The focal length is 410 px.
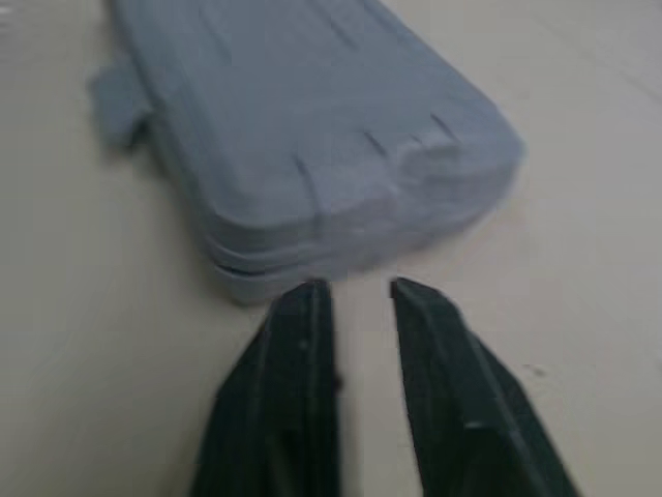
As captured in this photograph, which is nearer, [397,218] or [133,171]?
[397,218]

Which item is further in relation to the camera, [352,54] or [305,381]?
[352,54]

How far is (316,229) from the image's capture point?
0.335ft

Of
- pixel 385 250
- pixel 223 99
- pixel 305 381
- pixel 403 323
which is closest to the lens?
pixel 305 381

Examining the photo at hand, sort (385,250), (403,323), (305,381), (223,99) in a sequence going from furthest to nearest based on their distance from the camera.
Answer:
(385,250)
(223,99)
(403,323)
(305,381)

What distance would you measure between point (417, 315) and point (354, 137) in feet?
0.182

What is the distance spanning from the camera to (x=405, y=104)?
12.3 centimetres

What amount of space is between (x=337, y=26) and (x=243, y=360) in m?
0.127

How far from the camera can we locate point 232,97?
116mm

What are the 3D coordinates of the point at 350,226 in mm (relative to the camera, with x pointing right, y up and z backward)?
(5, 6, -108)

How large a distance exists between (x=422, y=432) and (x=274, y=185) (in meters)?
0.062

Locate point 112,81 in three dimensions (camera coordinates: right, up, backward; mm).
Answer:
(-79, 61, -147)

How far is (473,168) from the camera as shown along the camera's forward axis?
126 millimetres

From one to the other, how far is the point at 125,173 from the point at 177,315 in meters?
0.062

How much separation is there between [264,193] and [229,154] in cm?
1.5

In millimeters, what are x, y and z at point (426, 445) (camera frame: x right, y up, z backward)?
(16, -34, -70)

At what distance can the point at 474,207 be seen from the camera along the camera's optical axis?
141mm

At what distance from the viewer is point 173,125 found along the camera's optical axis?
0.114m

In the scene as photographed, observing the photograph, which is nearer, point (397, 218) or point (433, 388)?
point (433, 388)

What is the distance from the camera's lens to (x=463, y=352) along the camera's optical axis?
2.58 inches

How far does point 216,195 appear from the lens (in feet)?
0.323

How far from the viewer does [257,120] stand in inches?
4.36
